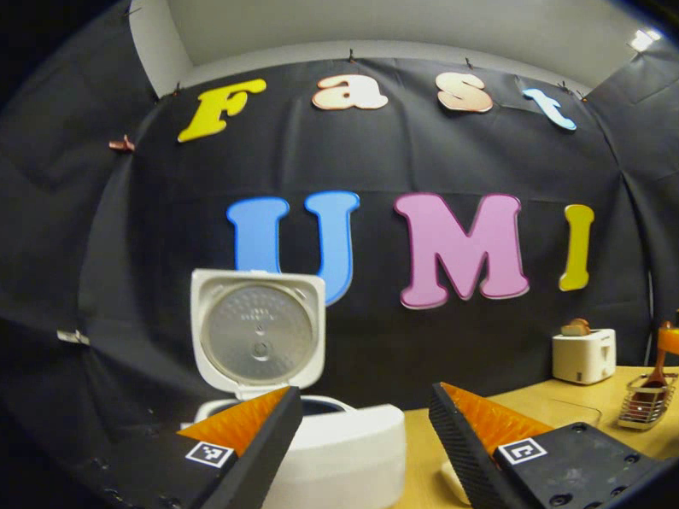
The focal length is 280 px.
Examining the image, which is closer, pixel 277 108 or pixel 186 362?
pixel 186 362

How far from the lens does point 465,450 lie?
69 mm

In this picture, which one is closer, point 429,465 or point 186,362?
point 429,465

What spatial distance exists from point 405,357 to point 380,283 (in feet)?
0.740

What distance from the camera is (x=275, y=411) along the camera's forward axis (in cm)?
10.7

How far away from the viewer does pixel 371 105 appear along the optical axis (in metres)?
0.709

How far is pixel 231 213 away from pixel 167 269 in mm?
254

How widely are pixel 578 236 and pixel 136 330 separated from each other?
136.2cm

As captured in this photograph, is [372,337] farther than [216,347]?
Yes

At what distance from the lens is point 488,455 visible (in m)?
0.058

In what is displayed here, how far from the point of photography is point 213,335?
0.399m

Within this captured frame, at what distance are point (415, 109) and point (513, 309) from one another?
0.716 m

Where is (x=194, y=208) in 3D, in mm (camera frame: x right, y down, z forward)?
(-398, -145, 667)

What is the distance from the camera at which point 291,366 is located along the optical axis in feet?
1.413

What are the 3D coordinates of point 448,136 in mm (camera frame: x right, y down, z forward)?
(309, -398, 687)

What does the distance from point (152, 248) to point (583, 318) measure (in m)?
1.346

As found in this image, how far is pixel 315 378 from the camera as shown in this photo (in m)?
0.438

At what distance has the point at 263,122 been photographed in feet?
2.308

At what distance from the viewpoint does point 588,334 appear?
504 mm

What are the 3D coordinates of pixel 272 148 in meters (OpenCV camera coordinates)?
(-0.186, -0.331, 0.687)

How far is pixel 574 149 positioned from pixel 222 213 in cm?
116.2
